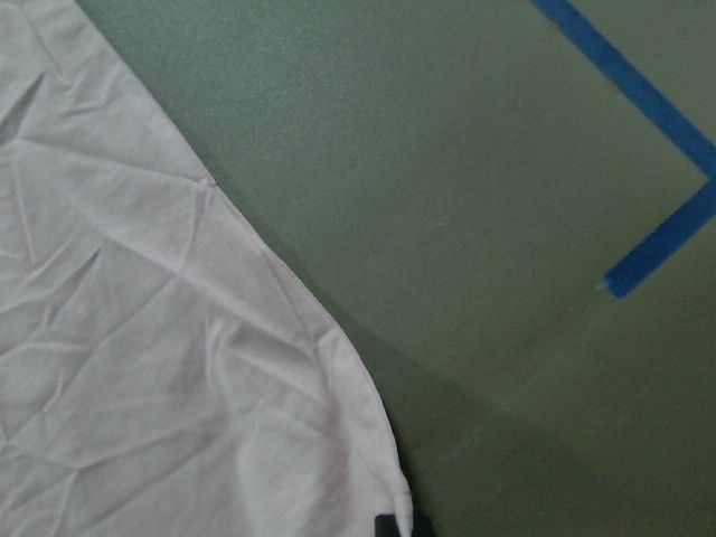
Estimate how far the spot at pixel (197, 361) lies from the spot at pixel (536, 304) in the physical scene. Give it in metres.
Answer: 0.120
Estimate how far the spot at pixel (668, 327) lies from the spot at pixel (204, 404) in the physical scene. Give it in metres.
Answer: 0.162
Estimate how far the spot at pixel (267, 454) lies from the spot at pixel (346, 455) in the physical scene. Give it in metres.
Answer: 0.027
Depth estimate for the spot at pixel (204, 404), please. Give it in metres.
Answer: 0.180
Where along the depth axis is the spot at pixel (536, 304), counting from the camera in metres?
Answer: 0.180
